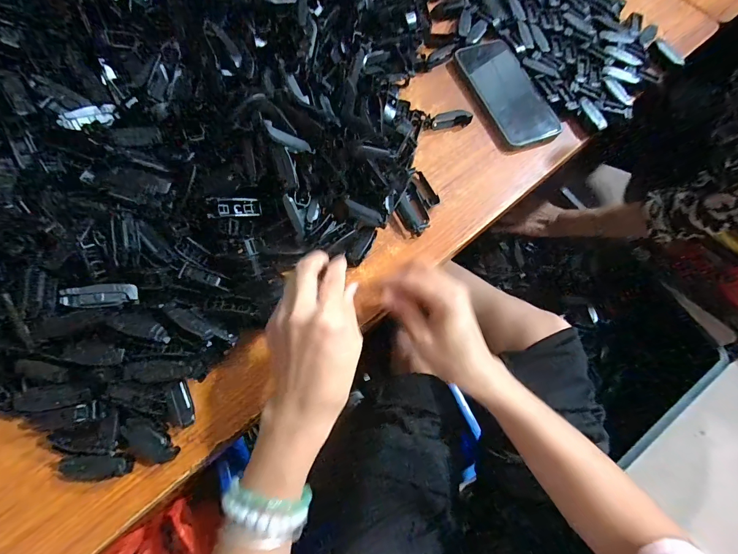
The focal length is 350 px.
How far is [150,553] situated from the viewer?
25.70 inches

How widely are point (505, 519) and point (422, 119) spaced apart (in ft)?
1.55

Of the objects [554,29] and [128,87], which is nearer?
[128,87]

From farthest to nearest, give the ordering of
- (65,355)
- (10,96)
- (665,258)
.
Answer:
(665,258) → (10,96) → (65,355)

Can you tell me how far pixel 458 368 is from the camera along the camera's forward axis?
274 mm

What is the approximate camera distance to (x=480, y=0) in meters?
0.50

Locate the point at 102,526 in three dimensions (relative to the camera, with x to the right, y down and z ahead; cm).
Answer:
(-21.1, 19.7, 27.4)

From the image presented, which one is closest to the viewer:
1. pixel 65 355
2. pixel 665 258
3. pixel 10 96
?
pixel 65 355

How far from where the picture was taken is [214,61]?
12.35 inches

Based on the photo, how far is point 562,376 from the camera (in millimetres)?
397

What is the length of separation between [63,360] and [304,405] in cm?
20.0

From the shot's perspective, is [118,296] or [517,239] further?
[517,239]

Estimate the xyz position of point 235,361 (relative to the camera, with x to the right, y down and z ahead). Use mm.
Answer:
(-123, 78, 319)

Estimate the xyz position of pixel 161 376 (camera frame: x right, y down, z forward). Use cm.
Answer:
(-17.2, 8.2, 28.6)

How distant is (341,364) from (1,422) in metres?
0.29

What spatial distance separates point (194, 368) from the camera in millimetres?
302

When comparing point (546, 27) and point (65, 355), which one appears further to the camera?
point (546, 27)

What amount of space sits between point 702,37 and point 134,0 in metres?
0.74

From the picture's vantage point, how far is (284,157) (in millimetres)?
317

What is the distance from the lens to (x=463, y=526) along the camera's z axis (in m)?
0.39

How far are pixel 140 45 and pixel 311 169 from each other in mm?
210

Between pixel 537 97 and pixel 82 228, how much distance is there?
1.668ft

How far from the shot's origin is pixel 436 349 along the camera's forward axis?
275 mm
